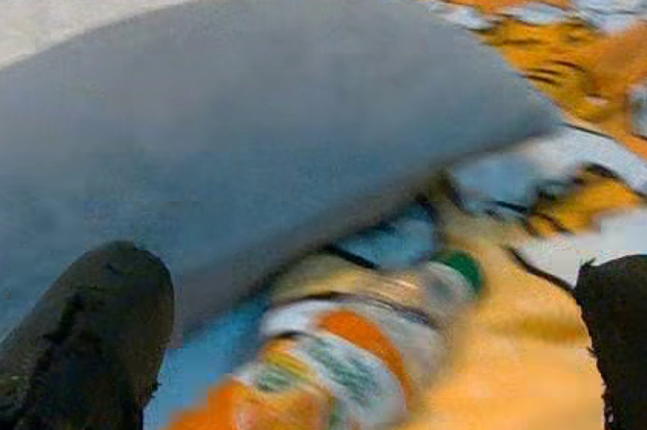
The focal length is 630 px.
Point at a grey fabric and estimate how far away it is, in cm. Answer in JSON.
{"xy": [226, 132], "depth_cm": 29.5}
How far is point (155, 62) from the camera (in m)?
0.312
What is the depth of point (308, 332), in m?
0.266
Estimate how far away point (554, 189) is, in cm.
39.9
